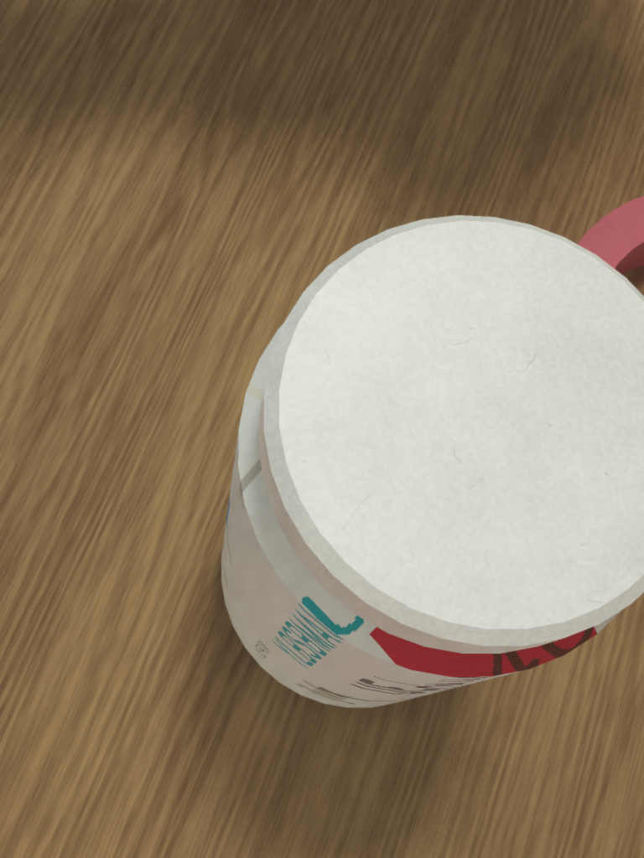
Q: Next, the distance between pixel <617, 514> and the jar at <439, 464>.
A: 1.0 inches
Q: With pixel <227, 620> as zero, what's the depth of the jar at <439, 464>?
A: -4.9 inches
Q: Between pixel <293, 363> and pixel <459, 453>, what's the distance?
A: 1.0 inches
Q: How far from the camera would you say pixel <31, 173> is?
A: 11.7 inches
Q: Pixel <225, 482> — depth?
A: 10.9 inches
